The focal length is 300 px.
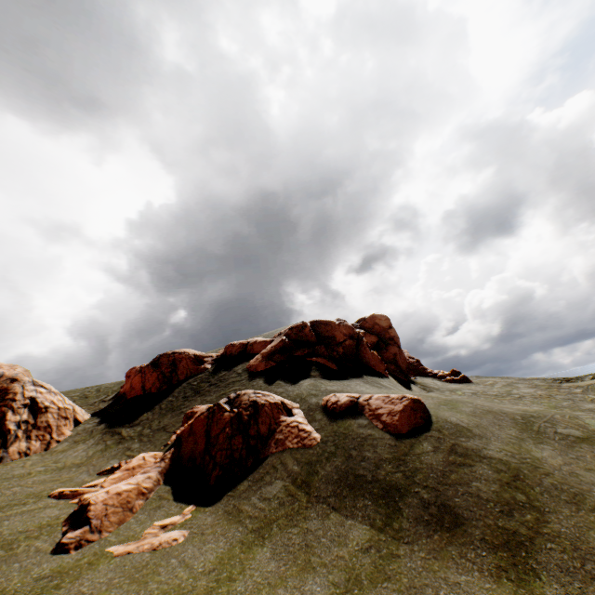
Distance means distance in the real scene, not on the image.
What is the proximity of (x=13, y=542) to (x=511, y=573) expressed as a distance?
46.5 ft

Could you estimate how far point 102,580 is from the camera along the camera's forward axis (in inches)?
304

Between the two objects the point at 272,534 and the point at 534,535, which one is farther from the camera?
the point at 272,534

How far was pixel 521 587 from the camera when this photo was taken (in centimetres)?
671

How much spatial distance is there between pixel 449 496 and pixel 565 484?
387 cm

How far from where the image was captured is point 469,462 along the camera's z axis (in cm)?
1059

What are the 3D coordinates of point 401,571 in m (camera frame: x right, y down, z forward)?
(2.58, 6.82, 7.41)

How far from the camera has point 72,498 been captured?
12.1 m

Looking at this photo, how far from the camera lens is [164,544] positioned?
9.08 meters

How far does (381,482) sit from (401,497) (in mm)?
829

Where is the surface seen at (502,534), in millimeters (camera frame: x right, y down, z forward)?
(5445, 6285, 7902)

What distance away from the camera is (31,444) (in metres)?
17.5

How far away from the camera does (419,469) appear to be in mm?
10445

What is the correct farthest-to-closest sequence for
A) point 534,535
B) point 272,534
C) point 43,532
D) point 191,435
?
point 191,435, point 43,532, point 272,534, point 534,535

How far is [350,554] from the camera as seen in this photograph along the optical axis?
8.09m

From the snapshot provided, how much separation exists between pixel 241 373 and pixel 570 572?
1879cm

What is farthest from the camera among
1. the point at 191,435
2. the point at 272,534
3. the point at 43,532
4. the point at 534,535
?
the point at 191,435

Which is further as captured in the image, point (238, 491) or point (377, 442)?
point (377, 442)

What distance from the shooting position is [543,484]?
31.1ft

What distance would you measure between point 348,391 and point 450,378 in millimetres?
20020

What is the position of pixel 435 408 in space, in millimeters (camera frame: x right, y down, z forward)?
(6972, 5610, 15023)

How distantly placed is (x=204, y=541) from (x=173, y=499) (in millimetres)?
3096
